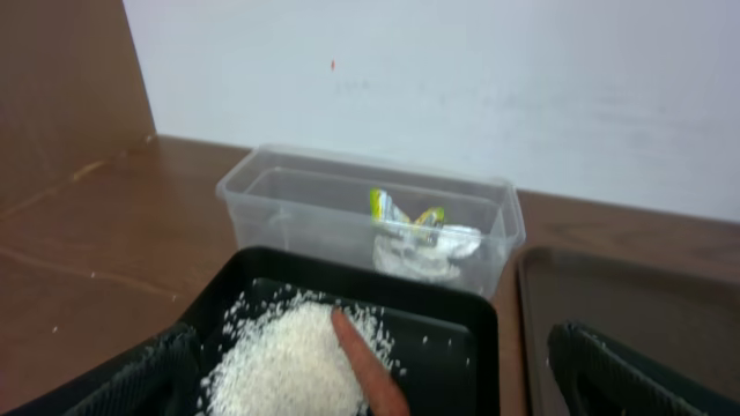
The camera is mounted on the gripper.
### Distance from the end of the fingers to the black tray at pixel (x=448, y=386), please. Answer in cm.
26.8

